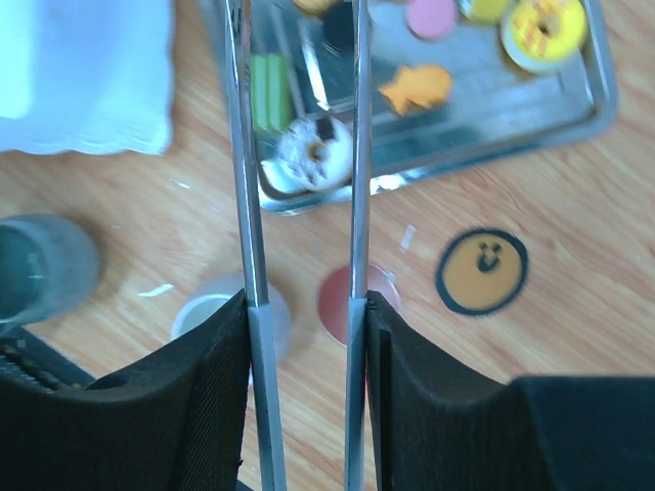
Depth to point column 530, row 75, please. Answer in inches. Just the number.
15.9

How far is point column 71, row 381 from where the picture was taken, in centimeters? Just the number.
44.6

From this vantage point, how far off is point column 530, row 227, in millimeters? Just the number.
414

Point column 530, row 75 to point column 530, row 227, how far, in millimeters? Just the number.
141

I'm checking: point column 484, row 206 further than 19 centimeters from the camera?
yes

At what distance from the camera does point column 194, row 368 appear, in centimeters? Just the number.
8.1

